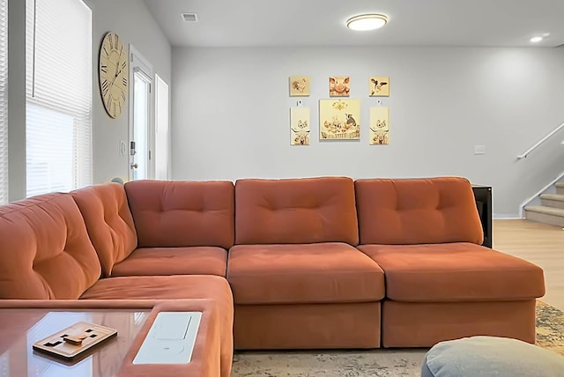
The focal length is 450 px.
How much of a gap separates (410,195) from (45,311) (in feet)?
7.49

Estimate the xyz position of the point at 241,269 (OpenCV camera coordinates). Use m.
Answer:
(-0.20, 0.40, 2.22)

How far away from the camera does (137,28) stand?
4.34 meters

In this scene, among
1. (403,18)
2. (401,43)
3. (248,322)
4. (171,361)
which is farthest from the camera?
(401,43)

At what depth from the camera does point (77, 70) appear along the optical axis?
9.93 ft

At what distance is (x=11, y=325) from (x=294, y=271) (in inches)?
53.0

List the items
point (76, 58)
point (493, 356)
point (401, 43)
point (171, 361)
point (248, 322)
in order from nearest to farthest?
point (171, 361) < point (493, 356) < point (248, 322) < point (76, 58) < point (401, 43)

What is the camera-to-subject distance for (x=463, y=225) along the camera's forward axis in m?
2.86

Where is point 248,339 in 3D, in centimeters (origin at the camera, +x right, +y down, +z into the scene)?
(-17, 75, 225)

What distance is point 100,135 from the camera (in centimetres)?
334

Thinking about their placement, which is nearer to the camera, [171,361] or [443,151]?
[171,361]

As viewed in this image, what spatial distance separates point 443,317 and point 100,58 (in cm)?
286

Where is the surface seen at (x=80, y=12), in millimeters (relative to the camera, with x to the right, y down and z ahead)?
(-1348, -1176, 3016)

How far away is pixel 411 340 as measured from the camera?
228cm

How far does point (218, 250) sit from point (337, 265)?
773 mm

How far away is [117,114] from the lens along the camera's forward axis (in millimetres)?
3691

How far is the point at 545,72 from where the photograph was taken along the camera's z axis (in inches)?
264

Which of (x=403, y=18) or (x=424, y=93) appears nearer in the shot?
(x=403, y=18)

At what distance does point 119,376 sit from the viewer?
32.8 inches

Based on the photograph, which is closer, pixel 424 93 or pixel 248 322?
pixel 248 322

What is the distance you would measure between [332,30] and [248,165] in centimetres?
218

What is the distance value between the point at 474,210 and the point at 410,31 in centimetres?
357

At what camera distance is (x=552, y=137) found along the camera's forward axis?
6.81 m
